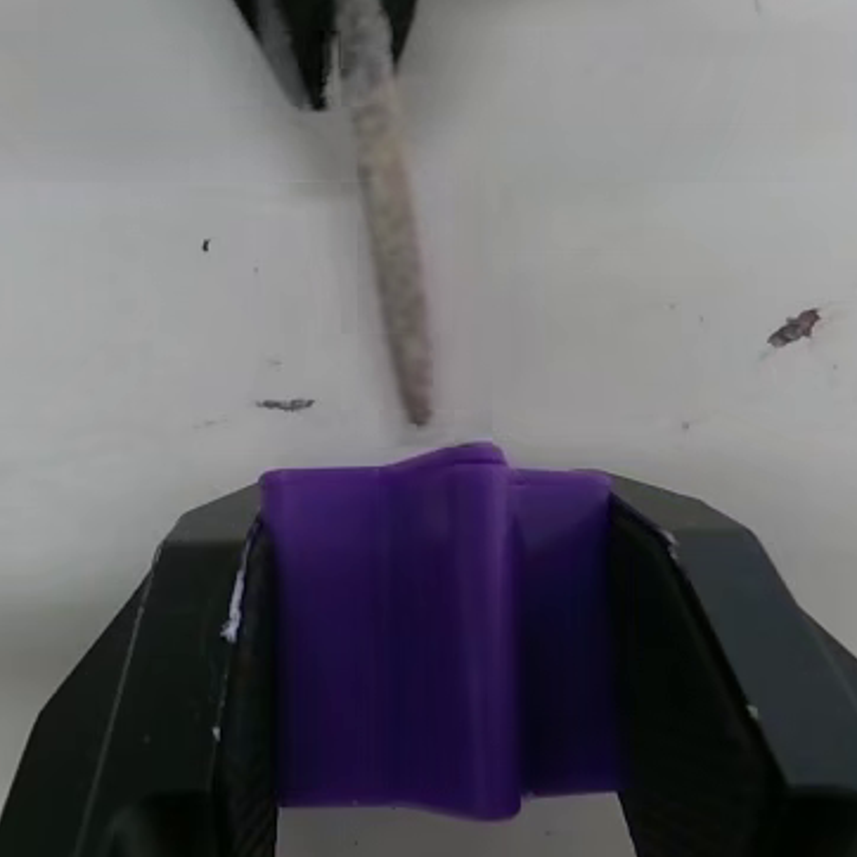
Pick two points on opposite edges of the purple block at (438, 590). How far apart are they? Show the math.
Actual size ≈ 2.9 cm
Edge pixels: (434, 454), (446, 811)
Apparent size = sqrt((446 - 434)^2 + (811 - 454)^2) = 357 px
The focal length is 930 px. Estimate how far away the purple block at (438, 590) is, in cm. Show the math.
Depth = focal length * actual size / apparent size = 930 * 2.9 / 357 = 7.6 cm
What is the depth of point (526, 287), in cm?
10.7
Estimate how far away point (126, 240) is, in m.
0.11
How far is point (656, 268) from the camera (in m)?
0.11
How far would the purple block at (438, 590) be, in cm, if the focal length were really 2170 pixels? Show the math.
Depth = focal length * actual size / apparent size = 2170 * 2.9 / 357 = 17.6 cm
